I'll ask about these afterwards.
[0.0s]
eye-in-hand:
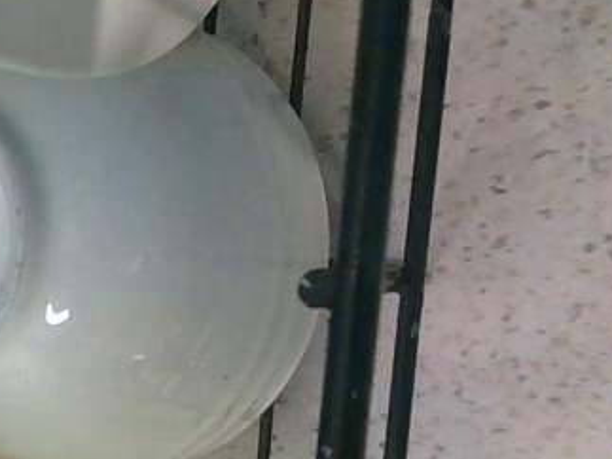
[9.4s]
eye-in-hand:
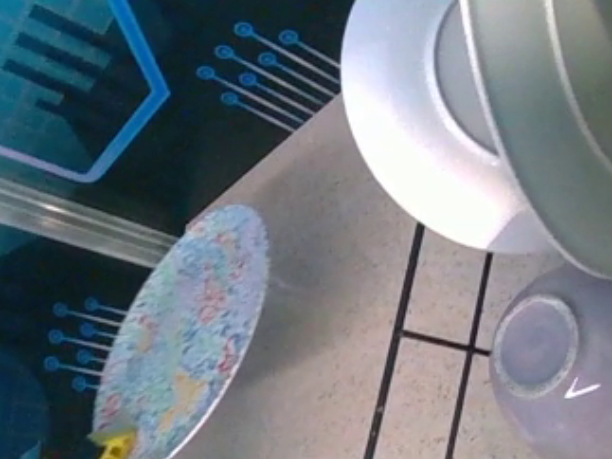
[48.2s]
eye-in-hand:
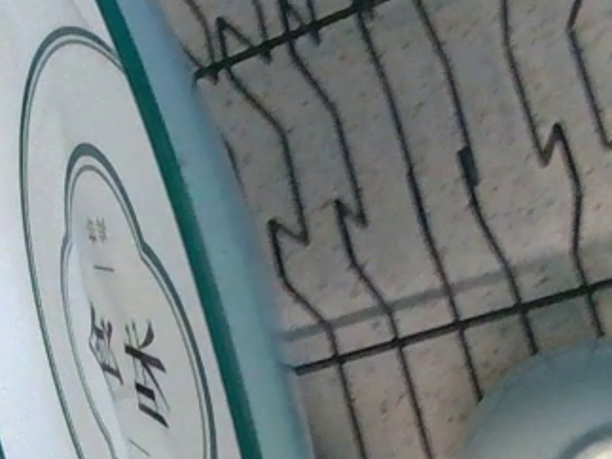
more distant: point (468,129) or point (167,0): Point (167,0)
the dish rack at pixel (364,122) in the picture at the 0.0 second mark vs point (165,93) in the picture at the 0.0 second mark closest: The dish rack at pixel (364,122) in the picture at the 0.0 second mark
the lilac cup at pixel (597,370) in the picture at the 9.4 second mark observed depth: 33.5 cm
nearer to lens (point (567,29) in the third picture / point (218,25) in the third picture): Point (567,29) in the third picture
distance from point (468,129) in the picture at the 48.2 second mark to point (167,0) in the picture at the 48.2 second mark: 17.2 cm
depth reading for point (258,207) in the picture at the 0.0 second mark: 14.9 cm
